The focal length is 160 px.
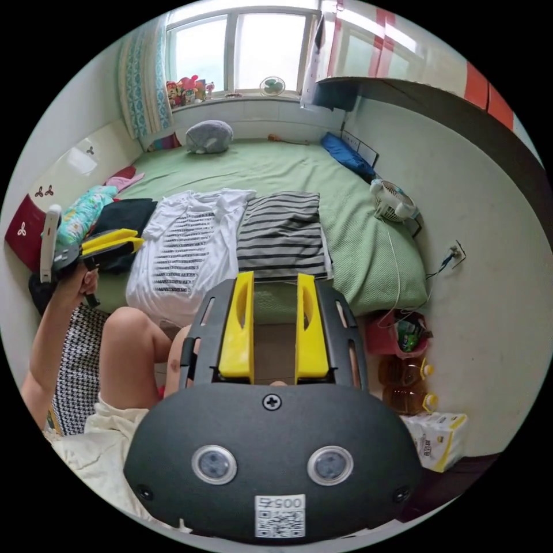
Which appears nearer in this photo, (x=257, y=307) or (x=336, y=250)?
(x=257, y=307)

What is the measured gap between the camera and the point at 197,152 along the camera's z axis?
1.08 meters

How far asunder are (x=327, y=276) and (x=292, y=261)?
0.426 feet

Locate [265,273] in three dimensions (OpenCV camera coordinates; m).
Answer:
(-0.043, -0.022, 0.509)

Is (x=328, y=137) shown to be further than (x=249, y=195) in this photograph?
Yes

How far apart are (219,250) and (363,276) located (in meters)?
0.55

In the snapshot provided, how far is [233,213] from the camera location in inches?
24.78

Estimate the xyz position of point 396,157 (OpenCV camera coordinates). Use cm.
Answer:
(80.4, -83.8, 73.2)

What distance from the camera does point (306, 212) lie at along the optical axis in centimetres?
58.3

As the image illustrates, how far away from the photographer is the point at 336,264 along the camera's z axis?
57.9 centimetres

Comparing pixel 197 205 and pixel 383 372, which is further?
pixel 383 372

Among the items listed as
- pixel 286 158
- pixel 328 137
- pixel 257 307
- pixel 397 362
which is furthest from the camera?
pixel 328 137

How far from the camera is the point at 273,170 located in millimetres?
912

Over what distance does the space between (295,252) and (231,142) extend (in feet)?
5.14

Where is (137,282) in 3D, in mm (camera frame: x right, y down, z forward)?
(-557, 10, 493)

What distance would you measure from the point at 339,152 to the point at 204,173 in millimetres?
1108

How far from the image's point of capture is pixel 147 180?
2.873ft

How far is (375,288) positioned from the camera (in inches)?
21.84

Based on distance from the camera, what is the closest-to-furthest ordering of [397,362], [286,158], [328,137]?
[397,362] → [286,158] → [328,137]

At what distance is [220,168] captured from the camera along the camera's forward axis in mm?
929

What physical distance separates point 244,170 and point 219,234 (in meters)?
0.63

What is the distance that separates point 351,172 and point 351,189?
31.3 cm

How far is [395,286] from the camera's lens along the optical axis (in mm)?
563
